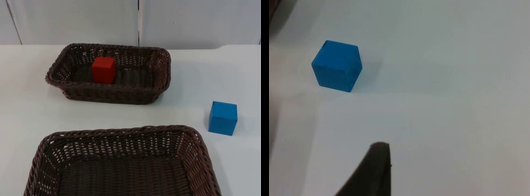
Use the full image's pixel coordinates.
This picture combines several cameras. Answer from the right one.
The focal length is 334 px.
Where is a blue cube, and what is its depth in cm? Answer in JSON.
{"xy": [337, 65], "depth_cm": 44.9}
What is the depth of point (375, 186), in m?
0.085
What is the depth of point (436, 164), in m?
0.404
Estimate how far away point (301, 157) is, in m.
0.417
